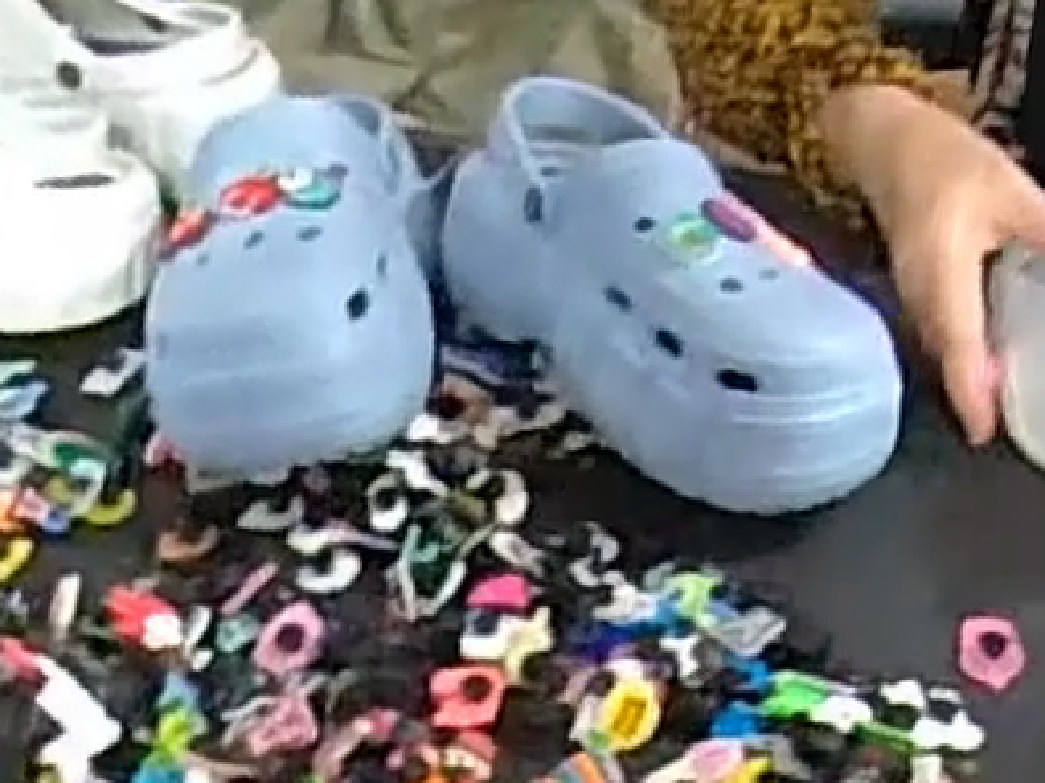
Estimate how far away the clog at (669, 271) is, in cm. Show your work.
Endpoints: (490, 120), (885, 467)
Actual size ≈ 22.0 cm
Size in the image = √((885 - 490)² + (467 - 120)²) = 526 px
Focal length ≈ 1830 px
Depth = focal length · actual size / size in the image = 1830 · 22.0 / 526 = 76.5 cm
